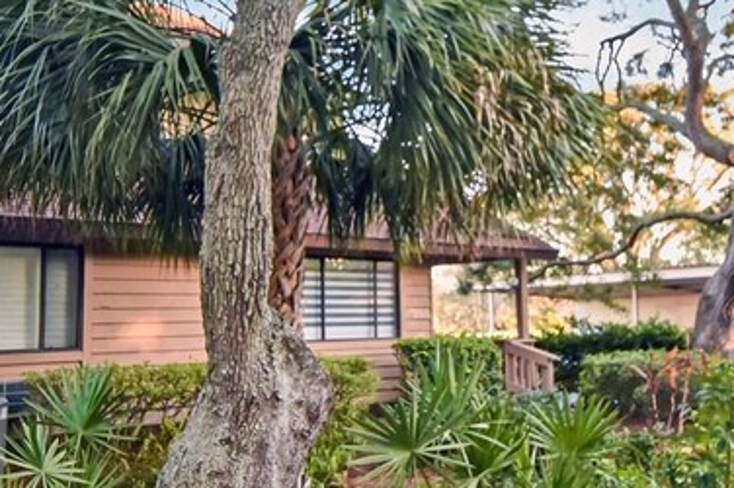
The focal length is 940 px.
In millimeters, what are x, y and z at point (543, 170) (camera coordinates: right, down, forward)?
(1364, -569, 7303)

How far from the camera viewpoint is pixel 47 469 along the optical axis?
642cm

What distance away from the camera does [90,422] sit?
713 centimetres

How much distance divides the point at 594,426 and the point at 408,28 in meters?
2.70

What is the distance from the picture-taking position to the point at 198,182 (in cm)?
762

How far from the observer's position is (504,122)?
6.74 metres

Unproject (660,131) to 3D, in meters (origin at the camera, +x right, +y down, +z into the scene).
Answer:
(6.05, -2.32, 19.51)

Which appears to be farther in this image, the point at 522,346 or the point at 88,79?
the point at 522,346

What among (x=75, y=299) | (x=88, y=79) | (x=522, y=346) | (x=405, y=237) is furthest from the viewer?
(x=522, y=346)

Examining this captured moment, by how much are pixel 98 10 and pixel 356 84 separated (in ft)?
5.90

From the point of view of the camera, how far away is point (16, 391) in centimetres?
1002

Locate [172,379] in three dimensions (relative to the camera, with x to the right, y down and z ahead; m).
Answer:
(-1.77, 1.23, 8.57)

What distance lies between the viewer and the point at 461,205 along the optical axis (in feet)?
23.1

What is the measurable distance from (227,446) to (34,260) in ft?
21.4

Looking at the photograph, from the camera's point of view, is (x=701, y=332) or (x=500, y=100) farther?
(x=701, y=332)

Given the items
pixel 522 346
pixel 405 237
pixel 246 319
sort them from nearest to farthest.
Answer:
pixel 246 319
pixel 405 237
pixel 522 346

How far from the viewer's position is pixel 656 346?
17.9 meters

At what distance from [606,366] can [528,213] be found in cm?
550

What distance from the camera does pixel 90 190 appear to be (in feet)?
21.8

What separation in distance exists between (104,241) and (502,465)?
6.59m

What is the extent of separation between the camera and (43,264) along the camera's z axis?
10.7 meters

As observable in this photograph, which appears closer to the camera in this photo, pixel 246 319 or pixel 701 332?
pixel 246 319

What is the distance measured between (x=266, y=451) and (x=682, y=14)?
12575mm
